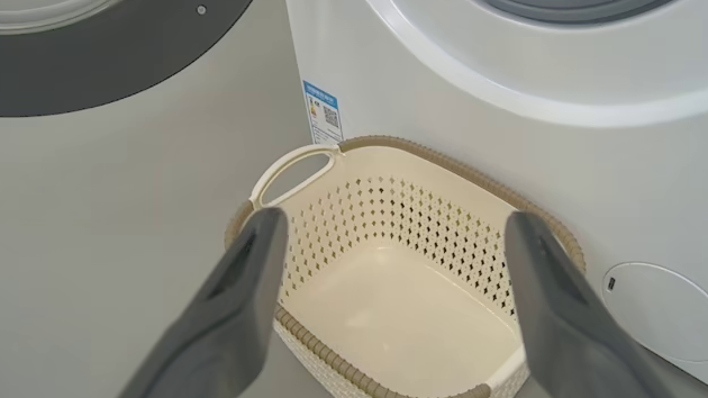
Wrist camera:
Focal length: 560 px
Depth estimate for the spot at column 320, row 34, please.
Answer:
0.592 metres.
Please tell me the depth of the spot at column 205, row 2 as seen from the camera.
Answer:
0.469 metres.
In this picture, how far from the camera is the spot at column 175, row 163?
Answer:
0.776 metres.
